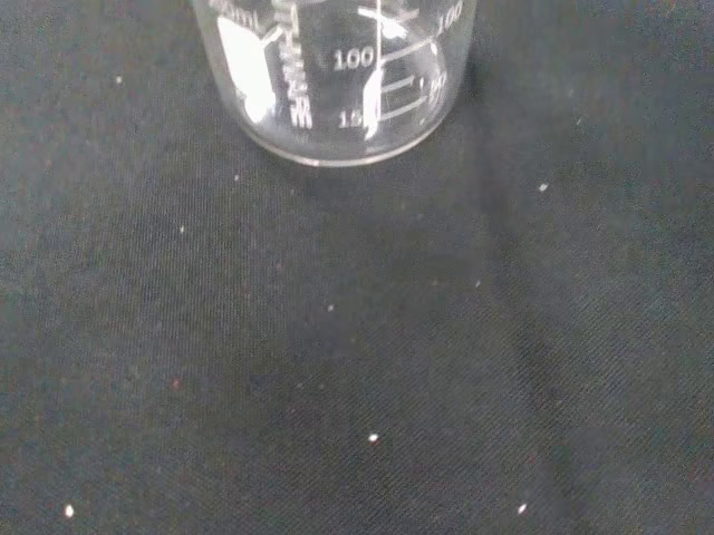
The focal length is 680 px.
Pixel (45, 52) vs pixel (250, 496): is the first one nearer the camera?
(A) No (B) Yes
(A)
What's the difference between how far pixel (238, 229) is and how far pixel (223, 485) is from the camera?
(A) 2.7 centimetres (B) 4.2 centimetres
(A)
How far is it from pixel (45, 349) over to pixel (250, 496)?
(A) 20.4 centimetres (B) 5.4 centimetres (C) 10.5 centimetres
(B)
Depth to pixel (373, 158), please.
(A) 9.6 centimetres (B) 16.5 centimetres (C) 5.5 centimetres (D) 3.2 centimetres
(B)
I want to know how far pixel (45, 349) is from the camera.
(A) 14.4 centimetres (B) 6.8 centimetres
(A)
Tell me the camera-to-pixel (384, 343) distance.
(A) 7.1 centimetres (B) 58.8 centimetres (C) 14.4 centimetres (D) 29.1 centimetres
(C)
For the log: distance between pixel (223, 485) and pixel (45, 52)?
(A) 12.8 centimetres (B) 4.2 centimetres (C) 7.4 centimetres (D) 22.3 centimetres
(A)
